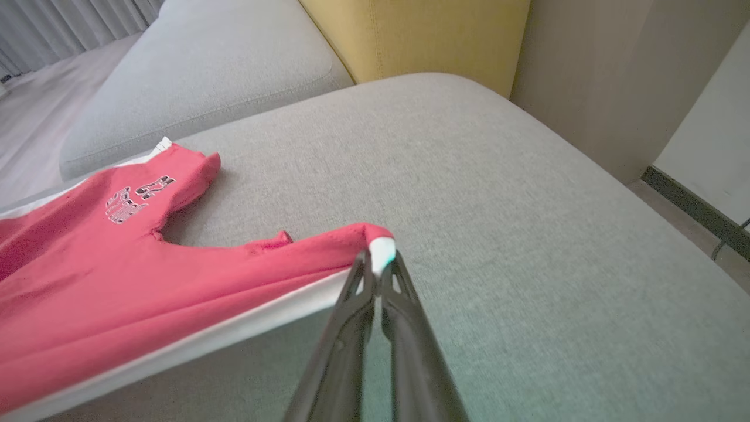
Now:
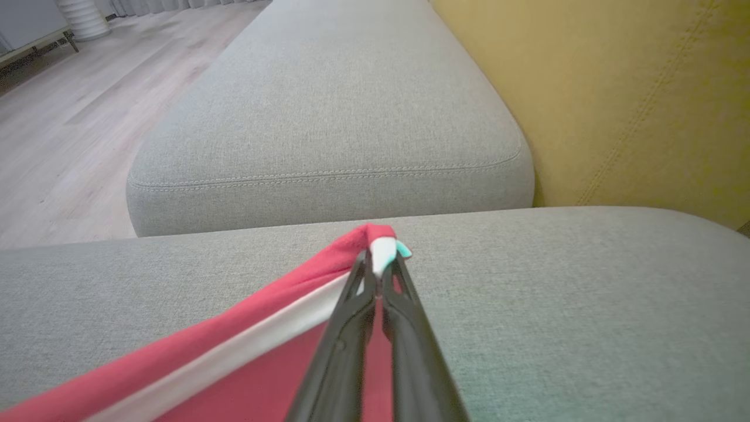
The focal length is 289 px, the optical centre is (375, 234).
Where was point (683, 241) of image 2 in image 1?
[388, 80]
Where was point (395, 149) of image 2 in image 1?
[240, 89]
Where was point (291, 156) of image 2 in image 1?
[170, 111]
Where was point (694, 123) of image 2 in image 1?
[399, 15]
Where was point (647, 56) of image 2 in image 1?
out of view
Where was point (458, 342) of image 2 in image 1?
[239, 141]
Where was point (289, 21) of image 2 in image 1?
[163, 30]
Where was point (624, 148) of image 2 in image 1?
[375, 46]
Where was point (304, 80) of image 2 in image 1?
[173, 64]
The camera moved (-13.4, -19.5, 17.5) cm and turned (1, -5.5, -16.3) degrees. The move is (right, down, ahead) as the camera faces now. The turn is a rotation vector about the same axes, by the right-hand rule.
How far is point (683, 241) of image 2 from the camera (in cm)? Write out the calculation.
In image 1: (388, 80)
Lens distortion: too large to triangulate
Depth ≈ 22.3 cm
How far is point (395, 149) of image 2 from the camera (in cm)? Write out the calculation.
In image 1: (240, 89)
Lens distortion: small
Corrected for the turn = (240, 89) rotated by (-1, 5.5, 16.3) degrees = (316, 73)
Shift in x = 316 - 395 = -79 px
Pixels from centre = 316 - 375 = -59 px
Depth = (focal length * move right - pixels from centre * move ahead) / shift = (289 * (-13.4) - (-59) * 17.5) / (-79) = (-3872.6 - (-1032.5)) / (-79) = -2840.1 / (-79) = 36.0 cm
